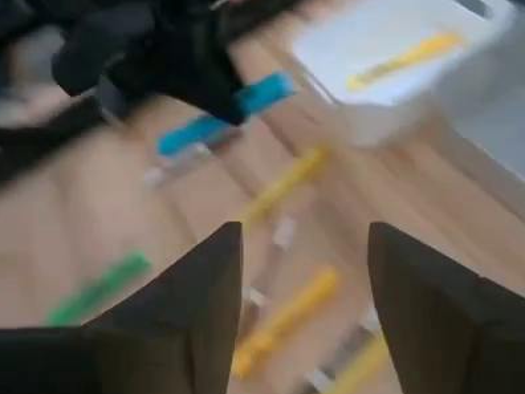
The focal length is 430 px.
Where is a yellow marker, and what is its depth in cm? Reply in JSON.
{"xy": [444, 40], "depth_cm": 50.5}
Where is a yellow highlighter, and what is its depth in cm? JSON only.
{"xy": [302, 170], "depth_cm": 46.2}
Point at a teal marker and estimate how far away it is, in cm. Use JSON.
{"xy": [76, 309], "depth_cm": 44.7}
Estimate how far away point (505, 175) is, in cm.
34.8
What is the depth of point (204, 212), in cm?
47.6
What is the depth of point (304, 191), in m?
0.453
